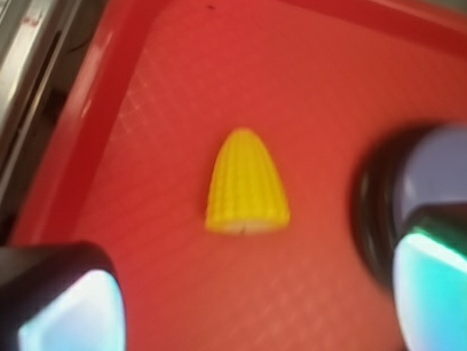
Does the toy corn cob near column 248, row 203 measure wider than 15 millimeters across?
yes

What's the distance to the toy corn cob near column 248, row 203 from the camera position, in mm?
~136 millimeters

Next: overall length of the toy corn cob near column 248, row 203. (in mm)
~41 millimeters

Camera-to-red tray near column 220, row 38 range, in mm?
~182 millimeters

